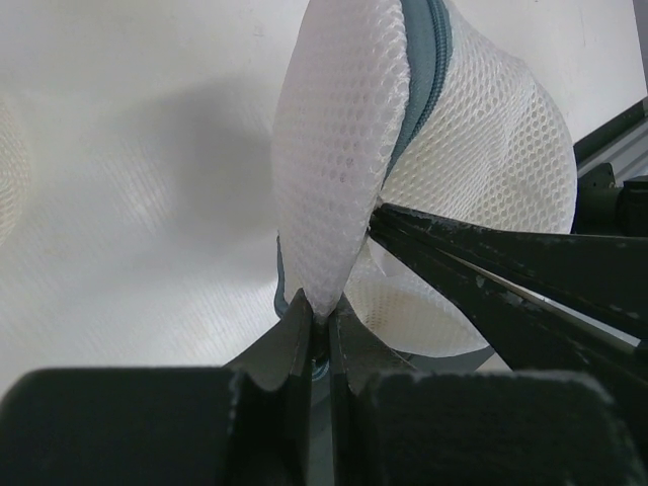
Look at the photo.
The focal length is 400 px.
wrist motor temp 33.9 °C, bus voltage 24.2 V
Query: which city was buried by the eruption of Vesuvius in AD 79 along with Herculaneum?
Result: Pompeii was buried by that eruption.
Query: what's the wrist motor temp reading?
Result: The wrist motor temperature reads 33.9 °C.
Query: Quick sanity check: the spot at (126, 196) more than 0.7 m out from the camera? (yes/no)
Result: no
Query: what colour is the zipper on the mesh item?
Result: Grey-blue
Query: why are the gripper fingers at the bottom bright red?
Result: They're not red, they're black
Query: what is distance of the grey-blue zipper at (423, 86) to the camera
A rough figure will do.
Result: 0.10 m
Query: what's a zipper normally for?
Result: Opening and closing fabric items
